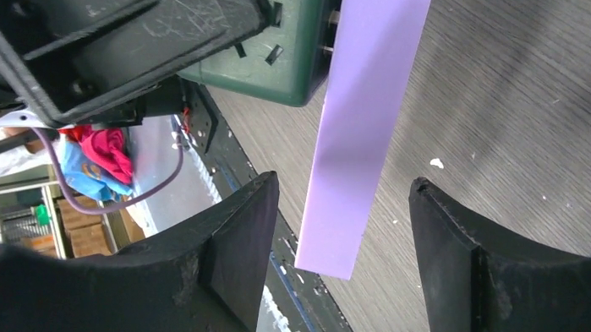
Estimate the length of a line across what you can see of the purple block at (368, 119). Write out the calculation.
True span ≈ 2.9 cm
Opposite edges: (322, 110), (394, 125)
Apparent span = √((394 − 322)² + (125 − 110)²) = 74 px
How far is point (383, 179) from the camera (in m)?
0.279
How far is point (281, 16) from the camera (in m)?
0.127
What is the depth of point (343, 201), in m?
0.163
